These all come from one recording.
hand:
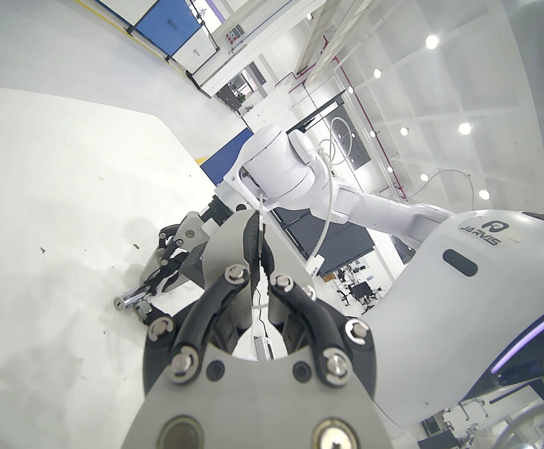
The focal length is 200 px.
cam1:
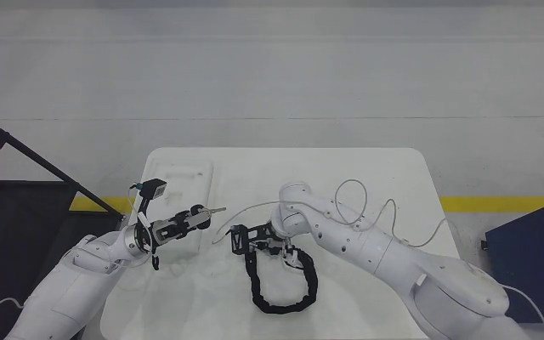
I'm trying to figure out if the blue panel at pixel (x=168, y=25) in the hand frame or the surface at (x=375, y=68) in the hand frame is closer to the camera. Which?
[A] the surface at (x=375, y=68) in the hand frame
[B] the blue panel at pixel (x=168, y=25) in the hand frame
[B]
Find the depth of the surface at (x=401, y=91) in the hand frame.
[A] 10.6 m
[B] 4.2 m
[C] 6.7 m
[B]
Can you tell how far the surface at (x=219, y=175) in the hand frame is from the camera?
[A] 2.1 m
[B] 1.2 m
[B]
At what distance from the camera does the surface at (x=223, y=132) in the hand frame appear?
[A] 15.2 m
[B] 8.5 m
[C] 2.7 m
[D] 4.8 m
[D]
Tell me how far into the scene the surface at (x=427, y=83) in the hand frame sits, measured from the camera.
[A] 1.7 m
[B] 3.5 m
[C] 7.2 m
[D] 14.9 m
[B]
